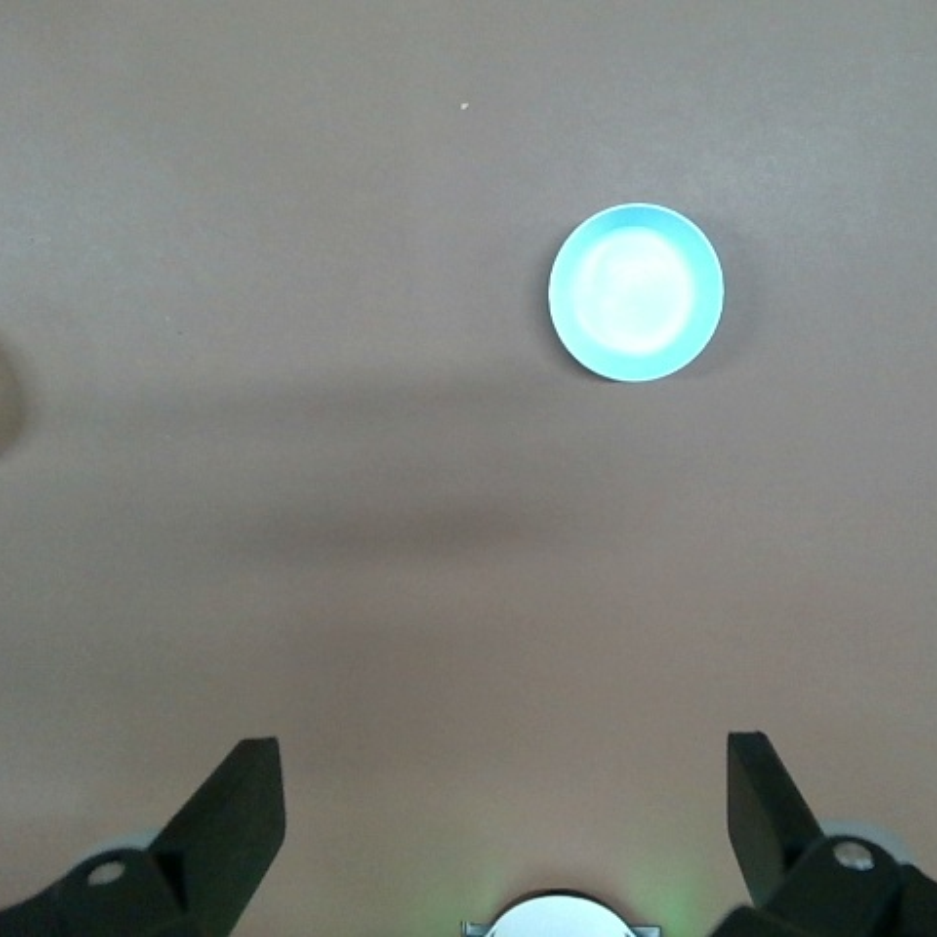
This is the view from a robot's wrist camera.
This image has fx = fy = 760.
Question: remaining TCP advance to the blue bowl at column 633, row 293? In centimetres, please. Say it as you would aloud.
Answer: Forty-one centimetres.

Question: State the up/down offset of the blue bowl at column 633, row 293 from the gripper's pointing line in the end effector's frame. In centimetres, please. Say it as you would aloud.
Answer: Fourteen centimetres up.

Question: What's the left-right separation from the fingertips to the blue bowl at column 633, row 293? In centimetres, please. Say it as you would aloud.
Answer: Seven centimetres right.

